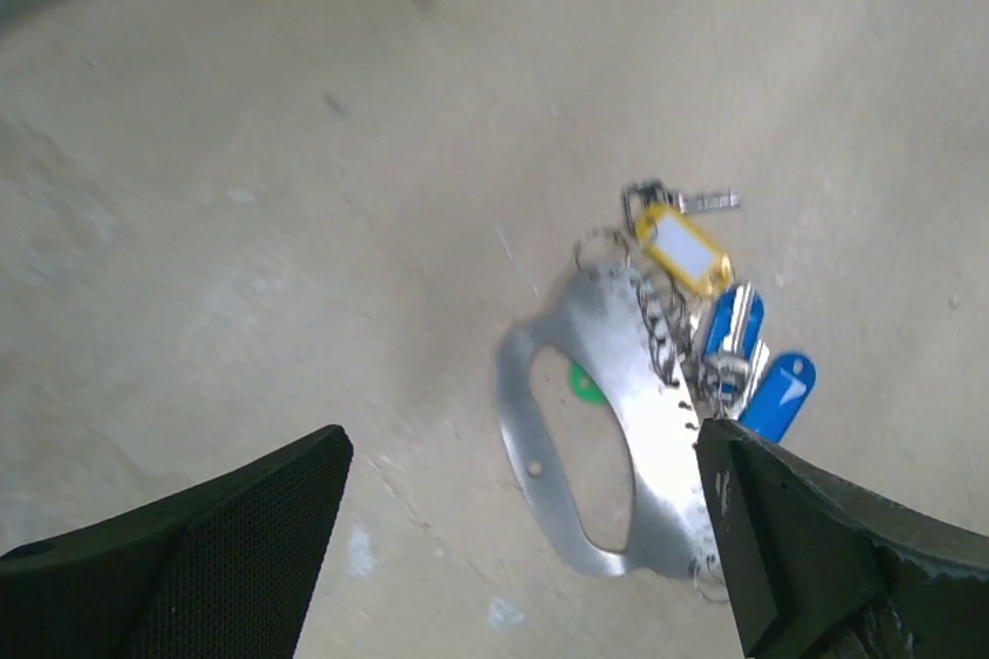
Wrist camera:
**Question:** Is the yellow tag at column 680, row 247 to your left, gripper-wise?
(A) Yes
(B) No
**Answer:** B

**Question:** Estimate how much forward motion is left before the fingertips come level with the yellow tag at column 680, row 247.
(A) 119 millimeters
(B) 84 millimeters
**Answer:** A

